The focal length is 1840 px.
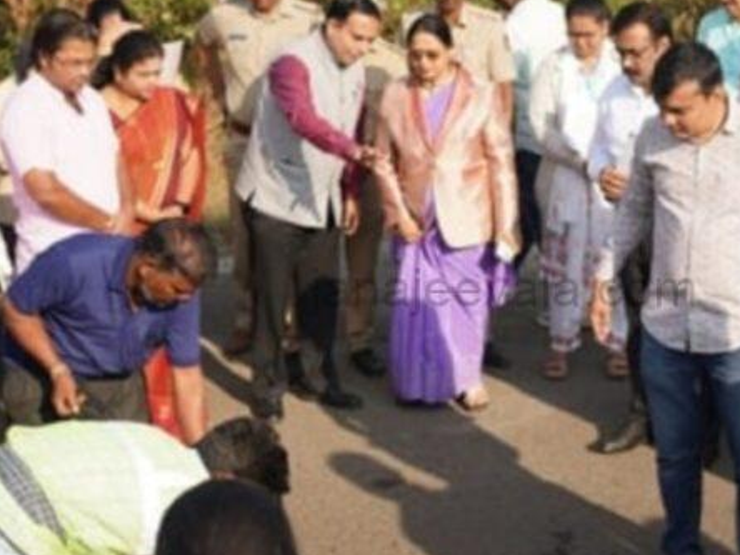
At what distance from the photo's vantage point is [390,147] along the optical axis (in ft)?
25.3

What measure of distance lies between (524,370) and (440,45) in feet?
5.60

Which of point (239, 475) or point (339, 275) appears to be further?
point (339, 275)

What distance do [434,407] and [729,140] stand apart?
281 cm

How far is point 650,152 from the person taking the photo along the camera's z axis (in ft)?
18.3

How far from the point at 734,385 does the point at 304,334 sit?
2.81 meters

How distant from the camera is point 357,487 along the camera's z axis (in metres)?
7.09

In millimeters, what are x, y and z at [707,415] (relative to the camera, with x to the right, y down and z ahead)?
(1131, 464, 6115)

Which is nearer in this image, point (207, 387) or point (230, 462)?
point (230, 462)

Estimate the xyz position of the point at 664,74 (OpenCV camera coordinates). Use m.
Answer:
(0.86, -0.60, 5.38)

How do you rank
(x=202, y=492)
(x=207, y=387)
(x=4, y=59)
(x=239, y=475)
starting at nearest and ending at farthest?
1. (x=202, y=492)
2. (x=239, y=475)
3. (x=207, y=387)
4. (x=4, y=59)

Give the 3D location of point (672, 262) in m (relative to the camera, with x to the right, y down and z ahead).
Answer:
(0.93, -0.05, 5.60)

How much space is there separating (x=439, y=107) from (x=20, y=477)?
3543 millimetres

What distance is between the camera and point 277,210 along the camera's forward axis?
7.75 m

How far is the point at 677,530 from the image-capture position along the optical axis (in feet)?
19.1

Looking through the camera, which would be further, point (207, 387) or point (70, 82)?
point (207, 387)

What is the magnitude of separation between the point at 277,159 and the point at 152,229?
2229 millimetres

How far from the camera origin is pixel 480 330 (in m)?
7.90

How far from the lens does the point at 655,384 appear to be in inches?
226

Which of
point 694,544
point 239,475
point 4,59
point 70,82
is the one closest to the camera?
point 239,475

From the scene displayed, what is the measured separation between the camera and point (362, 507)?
6.88 metres

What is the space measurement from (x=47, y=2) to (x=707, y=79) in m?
7.71

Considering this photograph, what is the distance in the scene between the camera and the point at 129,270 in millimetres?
5649
